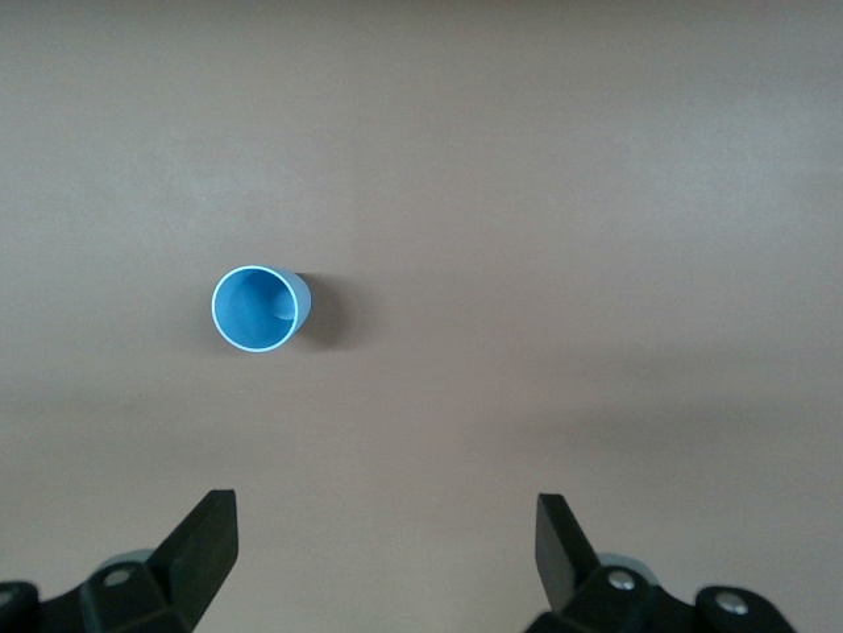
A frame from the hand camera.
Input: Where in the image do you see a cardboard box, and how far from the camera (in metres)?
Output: cardboard box not found
Input: Locate a light-blue cup and estimate the distance from the camera (metres).
Output: (261, 310), 0.550 meters
